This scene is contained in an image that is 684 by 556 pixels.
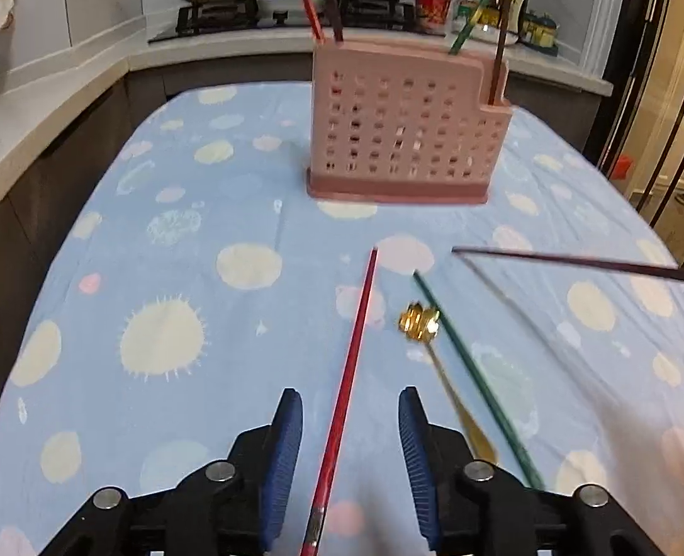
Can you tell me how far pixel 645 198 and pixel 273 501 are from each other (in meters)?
1.30

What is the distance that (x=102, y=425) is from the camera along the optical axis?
0.18 m

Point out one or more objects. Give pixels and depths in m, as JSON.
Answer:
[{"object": "gold spoon", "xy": [421, 323], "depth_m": 0.246}, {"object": "green chopstick", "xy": [474, 373], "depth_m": 0.230}, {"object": "basket", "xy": [405, 134], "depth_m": 0.314}, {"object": "red chopstick", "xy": [342, 411], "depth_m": 0.209}]

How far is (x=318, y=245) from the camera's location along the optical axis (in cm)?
30.8

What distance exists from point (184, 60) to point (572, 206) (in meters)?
0.80

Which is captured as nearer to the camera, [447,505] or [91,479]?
[447,505]

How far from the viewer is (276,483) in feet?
0.23

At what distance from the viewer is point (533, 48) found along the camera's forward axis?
102.8 centimetres

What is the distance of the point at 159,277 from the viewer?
27.1 centimetres

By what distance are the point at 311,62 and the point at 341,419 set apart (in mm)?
815

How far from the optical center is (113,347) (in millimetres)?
223

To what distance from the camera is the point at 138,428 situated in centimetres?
18.8

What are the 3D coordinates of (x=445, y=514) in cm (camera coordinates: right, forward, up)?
(2.0, 6.2, -4.5)

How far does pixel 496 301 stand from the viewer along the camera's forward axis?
0.28 metres

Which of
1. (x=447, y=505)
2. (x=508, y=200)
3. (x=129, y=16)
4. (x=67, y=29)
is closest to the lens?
(x=447, y=505)

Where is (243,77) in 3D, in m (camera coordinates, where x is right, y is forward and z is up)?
(-0.224, 0.780, 0.457)

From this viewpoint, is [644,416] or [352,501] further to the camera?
[644,416]

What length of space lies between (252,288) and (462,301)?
0.15 meters
